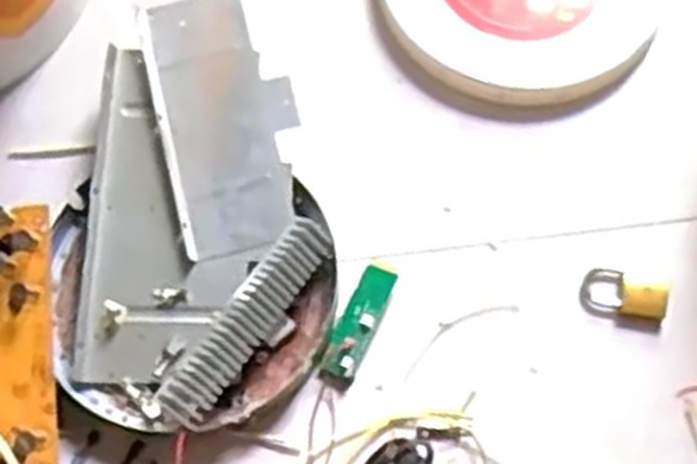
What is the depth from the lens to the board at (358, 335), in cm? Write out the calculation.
Edge pixels: (385, 265), (329, 384)
True size across the line of sight ≈ 9.0 cm
Size in pixels = √((385 - 329)² + (384 - 265)²) = 132 px
Focal length ≈ 1070 px
Distance from the camera = focal length × true size / size in pixels = 1070 × 9.0 / 132 = 73.0 cm
